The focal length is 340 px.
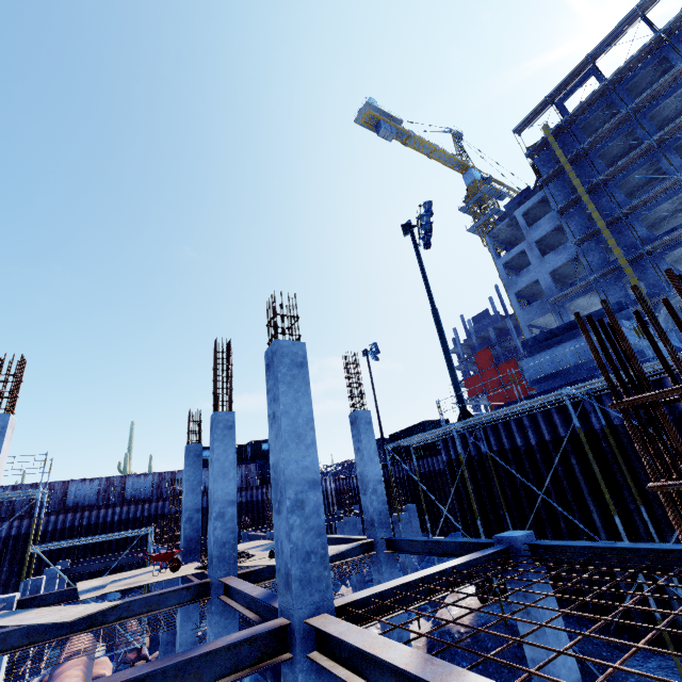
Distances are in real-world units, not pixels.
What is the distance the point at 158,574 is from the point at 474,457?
11140mm

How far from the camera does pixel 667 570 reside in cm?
531

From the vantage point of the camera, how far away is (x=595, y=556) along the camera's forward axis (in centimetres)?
613

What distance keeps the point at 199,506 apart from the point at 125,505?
19.9 meters

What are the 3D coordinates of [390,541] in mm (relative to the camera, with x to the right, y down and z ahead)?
(1555, 6305, 10703)

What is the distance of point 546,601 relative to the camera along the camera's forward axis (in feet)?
22.2

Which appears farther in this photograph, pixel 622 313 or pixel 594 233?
pixel 594 233

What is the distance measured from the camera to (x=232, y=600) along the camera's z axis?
764 cm

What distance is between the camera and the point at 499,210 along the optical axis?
53.2 m

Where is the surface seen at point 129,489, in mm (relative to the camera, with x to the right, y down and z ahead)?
(-18542, 13030, 29891)

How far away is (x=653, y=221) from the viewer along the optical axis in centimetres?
3044

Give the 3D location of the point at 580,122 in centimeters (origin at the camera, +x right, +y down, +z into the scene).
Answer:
(2372, -2171, 3381)

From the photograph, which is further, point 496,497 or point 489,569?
point 496,497

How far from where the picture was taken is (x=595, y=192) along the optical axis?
32062 mm

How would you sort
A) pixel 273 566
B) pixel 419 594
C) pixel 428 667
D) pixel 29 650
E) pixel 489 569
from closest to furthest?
pixel 428 667 → pixel 419 594 → pixel 489 569 → pixel 273 566 → pixel 29 650

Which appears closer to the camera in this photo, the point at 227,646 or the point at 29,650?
the point at 227,646

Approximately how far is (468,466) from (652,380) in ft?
22.0

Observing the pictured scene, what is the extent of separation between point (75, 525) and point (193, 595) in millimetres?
24950

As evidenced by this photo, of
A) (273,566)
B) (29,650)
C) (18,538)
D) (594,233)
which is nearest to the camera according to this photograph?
(273,566)

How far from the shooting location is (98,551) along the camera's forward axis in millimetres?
25500

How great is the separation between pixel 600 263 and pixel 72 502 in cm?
4983

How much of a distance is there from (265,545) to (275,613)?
29.4 ft

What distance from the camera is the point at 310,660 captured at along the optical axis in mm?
4285
